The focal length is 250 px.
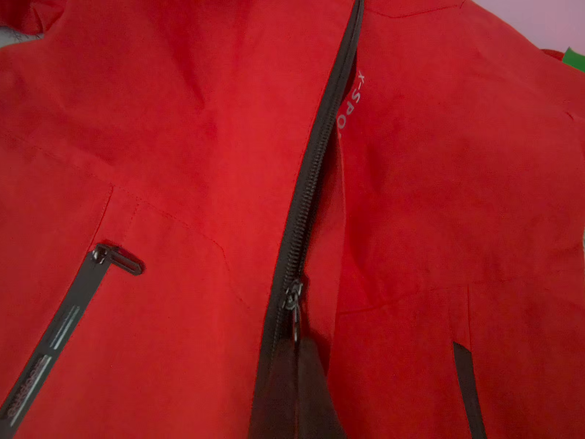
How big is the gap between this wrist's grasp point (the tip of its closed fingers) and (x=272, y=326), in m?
0.01

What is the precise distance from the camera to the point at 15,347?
116 mm

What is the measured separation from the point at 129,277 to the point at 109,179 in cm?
5.1

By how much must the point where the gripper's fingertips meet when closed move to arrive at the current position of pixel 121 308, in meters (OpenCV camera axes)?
(-0.086, -0.008, 0.027)

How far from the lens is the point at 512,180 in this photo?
182 millimetres

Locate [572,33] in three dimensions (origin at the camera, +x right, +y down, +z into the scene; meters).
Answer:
(0.288, -0.177, 0.245)

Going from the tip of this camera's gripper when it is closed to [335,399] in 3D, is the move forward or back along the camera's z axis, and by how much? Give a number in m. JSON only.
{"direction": "forward", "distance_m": 0.047}

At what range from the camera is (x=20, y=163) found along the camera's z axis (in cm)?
13.0

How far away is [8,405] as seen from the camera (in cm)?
11.2

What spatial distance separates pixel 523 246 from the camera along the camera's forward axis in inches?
7.02

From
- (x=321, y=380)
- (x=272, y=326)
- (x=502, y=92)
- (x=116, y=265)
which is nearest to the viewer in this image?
(x=321, y=380)

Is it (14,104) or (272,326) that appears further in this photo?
(14,104)

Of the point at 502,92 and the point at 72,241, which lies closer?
the point at 72,241

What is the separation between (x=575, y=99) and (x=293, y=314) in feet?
1.00

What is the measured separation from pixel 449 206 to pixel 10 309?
0.834 ft

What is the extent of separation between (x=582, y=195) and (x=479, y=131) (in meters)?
0.09

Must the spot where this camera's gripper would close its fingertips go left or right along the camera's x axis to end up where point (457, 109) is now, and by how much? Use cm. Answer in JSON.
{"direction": "right", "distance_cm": 12.5}

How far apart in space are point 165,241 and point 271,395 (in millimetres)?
91

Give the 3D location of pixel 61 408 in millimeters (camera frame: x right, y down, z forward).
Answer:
(-107, 81, 116)

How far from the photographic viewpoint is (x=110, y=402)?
0.384 feet

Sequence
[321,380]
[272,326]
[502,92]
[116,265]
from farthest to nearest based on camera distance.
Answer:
[502,92], [116,265], [272,326], [321,380]

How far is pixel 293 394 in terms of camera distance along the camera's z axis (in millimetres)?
70

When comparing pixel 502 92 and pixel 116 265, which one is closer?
pixel 116 265

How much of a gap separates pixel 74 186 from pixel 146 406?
0.11 m

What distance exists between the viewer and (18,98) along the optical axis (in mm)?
134

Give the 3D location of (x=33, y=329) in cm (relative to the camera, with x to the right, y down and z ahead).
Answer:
(-12.3, 4.9, 11.9)

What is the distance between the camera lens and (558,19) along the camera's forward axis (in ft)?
0.82
